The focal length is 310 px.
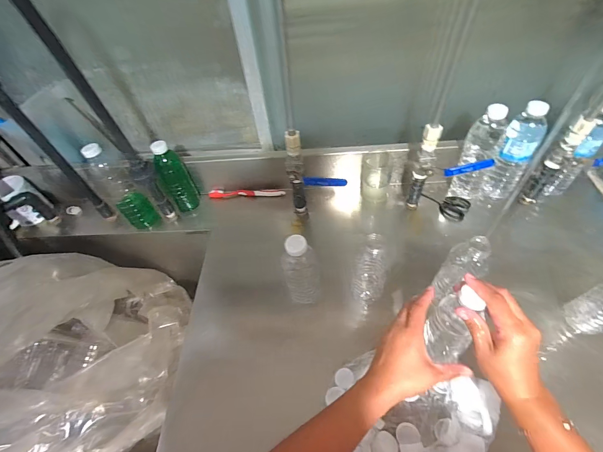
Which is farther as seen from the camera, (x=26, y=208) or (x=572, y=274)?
(x=26, y=208)

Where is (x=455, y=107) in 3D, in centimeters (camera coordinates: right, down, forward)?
(34.7, -26.6, 70.2)

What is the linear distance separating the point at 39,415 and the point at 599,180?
1118 mm

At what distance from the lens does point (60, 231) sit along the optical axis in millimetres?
827

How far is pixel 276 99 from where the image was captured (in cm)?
71.4

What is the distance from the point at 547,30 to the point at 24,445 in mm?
1234

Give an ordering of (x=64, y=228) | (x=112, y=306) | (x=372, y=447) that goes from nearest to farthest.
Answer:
(x=372, y=447) → (x=112, y=306) → (x=64, y=228)

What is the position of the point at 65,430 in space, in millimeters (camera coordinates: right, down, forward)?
(-340, 295, 449)

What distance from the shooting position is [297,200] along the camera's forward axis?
683 millimetres

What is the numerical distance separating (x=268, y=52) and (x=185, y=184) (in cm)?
33.8

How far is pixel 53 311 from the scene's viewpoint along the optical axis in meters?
0.53

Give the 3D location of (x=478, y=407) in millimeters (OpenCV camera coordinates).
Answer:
(250, 257, 442)

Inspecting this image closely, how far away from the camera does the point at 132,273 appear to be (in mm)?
738

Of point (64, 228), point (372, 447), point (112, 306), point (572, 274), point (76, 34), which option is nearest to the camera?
point (372, 447)

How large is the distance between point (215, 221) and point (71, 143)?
0.37 m

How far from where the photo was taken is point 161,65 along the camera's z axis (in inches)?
26.89

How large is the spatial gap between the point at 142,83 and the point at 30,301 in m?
0.49

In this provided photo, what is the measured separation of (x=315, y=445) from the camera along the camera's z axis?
35.1 cm

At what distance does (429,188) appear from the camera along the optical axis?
28.84 inches

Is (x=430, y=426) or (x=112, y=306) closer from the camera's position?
(x=430, y=426)

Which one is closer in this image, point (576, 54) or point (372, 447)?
point (372, 447)

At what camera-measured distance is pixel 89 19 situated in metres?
0.60

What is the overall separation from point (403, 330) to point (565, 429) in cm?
17.6
